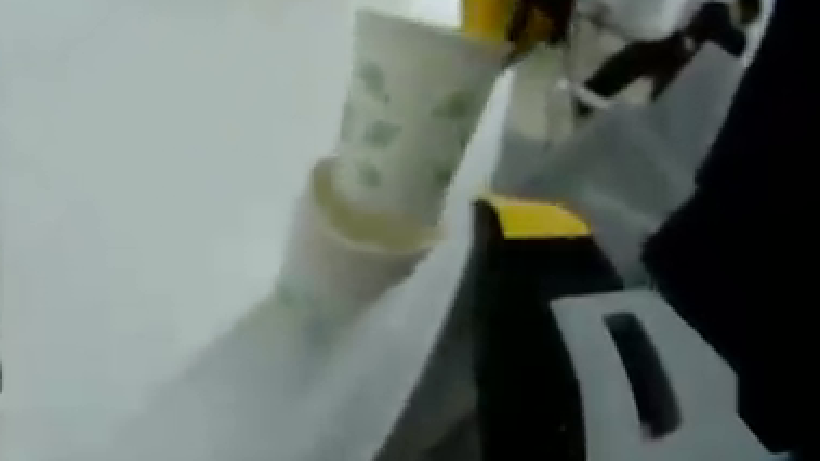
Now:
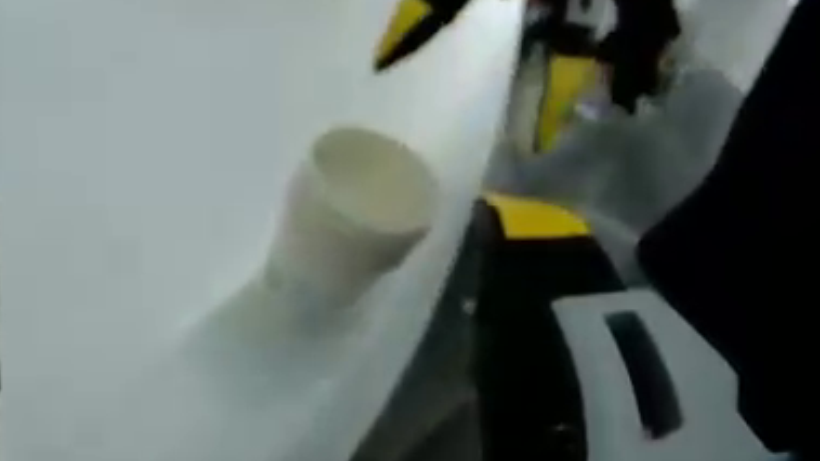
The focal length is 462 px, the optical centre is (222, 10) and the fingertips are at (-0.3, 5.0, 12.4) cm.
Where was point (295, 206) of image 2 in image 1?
[302, 224]
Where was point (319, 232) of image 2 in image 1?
[327, 249]
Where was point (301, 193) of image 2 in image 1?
[308, 211]
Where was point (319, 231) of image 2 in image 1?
[328, 248]
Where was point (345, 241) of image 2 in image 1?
[354, 257]
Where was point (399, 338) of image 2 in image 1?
[414, 343]
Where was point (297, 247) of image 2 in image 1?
[307, 263]
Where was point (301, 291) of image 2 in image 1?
[314, 304]
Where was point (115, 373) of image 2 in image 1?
[128, 392]
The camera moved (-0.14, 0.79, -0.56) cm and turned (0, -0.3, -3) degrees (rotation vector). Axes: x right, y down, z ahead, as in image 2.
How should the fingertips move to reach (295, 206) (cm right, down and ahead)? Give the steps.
In image 1: (302, 224)
Lens distortion: too large to triangulate
Estimated depth: about 20.5 cm
Right of the camera: about 3.5 cm
Down from the camera: about 9.4 cm
From the fingertips = (right, down, depth) - fingertips = (3.5, 9.4, 20.5) - (-0.3, 5.0, 12.4) = (3.8, 4.4, 8.1) cm
Would the fingertips close on that exact spot? no
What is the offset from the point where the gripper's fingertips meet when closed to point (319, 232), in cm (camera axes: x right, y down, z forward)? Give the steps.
In image 1: (327, 249)
Lens distortion: too large to triangulate
Estimated depth: about 19.0 cm
Right of the camera: about 4.4 cm
Down from the camera: about 10.1 cm
From the fingertips = (right, down, depth) - fingertips = (4.4, 10.1, 19.0) - (-0.3, 5.0, 12.4) = (4.7, 5.1, 6.6) cm
Would the fingertips close on that exact spot? no
